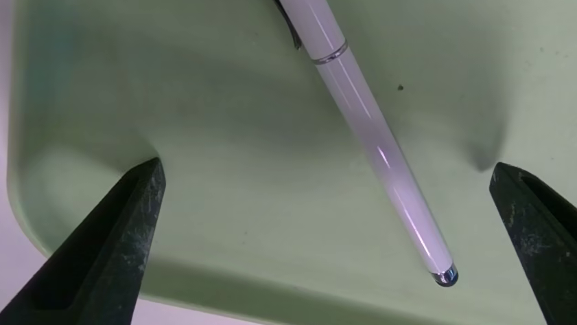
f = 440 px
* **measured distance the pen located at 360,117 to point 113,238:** 2.5 inches
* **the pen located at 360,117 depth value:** 4.4 inches
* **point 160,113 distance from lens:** 4.5 inches
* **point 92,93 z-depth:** 4.3 inches
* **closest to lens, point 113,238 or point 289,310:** point 113,238
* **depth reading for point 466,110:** 4.7 inches
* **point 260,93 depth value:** 4.4 inches
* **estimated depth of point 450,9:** 4.1 inches
